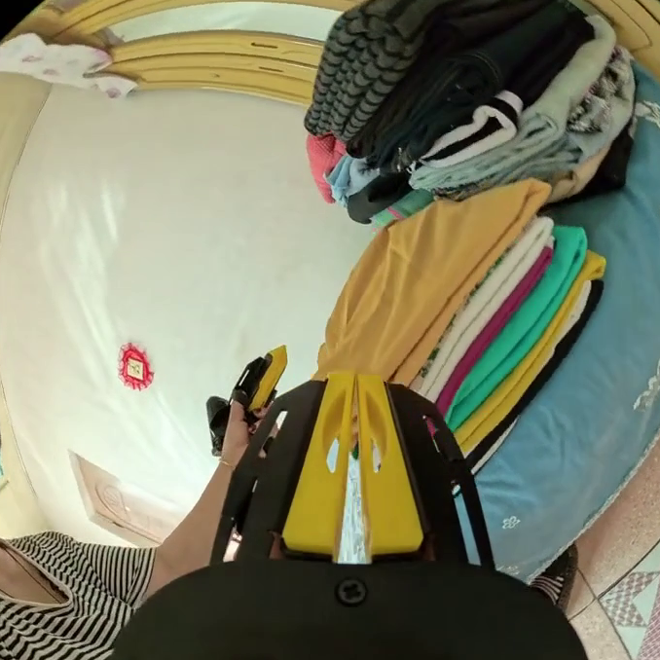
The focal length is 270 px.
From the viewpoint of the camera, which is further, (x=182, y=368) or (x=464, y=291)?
(x=182, y=368)

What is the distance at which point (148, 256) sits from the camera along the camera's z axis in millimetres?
825

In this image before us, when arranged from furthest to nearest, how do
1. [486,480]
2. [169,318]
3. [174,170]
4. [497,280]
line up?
[169,318] > [174,170] > [486,480] > [497,280]

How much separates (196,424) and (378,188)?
1.113 m

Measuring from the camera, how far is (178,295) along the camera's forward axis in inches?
34.47

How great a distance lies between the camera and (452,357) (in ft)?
0.626

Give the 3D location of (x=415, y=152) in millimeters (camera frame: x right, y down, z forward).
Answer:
(90, -206, 273)

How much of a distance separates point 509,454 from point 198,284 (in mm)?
940

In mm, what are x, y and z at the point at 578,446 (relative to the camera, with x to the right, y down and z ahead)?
(243, 102, 179)

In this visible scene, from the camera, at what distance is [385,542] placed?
0.166 feet

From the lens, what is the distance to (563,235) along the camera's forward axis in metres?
0.163

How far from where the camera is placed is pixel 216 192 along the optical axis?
2.512ft

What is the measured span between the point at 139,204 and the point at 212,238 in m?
0.305

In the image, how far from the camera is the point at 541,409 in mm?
194

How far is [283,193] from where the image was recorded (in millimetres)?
778

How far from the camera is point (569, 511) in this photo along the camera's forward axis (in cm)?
20.1

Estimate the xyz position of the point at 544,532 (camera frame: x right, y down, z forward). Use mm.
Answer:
(274, 246, 212)

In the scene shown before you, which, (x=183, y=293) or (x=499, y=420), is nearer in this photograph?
(x=499, y=420)

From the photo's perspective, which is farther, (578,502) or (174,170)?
(174,170)

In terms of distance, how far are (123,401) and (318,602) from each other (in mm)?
1381

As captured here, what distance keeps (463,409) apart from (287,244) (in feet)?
2.465

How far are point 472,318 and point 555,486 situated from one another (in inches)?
8.35

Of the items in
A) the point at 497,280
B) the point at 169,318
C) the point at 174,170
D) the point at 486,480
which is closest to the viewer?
the point at 497,280
